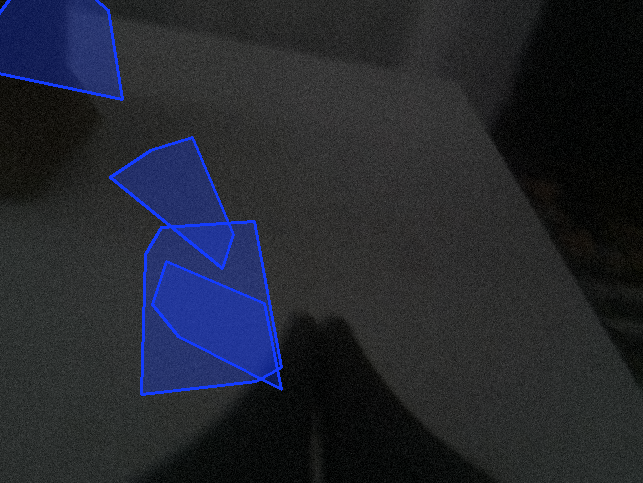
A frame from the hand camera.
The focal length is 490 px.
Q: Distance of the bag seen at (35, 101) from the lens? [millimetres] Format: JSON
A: {"estimate_mm": 337}
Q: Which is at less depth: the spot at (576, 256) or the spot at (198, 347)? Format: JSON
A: {"estimate": "spot at (198, 347)"}
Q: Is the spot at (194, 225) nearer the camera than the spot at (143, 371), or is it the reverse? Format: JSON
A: {"estimate": "spot at (143, 371)"}
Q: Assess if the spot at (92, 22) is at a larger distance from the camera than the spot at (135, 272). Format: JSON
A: {"estimate": true}
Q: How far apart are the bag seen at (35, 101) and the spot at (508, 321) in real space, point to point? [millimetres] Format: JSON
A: {"estimate_mm": 357}
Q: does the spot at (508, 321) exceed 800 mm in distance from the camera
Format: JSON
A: {"estimate": false}
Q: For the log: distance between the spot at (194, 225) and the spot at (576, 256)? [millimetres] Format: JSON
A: {"estimate_mm": 1360}
